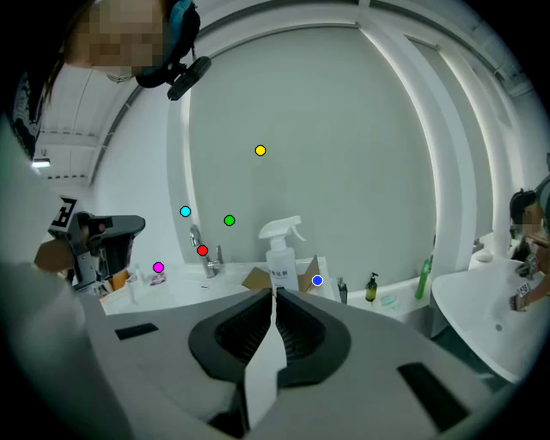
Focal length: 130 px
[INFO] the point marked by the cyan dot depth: 0.74 m
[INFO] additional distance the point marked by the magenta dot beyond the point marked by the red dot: 0.21 m
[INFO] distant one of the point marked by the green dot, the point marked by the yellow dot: the point marked by the green dot
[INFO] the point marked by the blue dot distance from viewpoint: 0.43 m
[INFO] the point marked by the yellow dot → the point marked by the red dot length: 0.59 m
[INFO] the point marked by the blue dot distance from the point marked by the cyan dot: 0.84 m
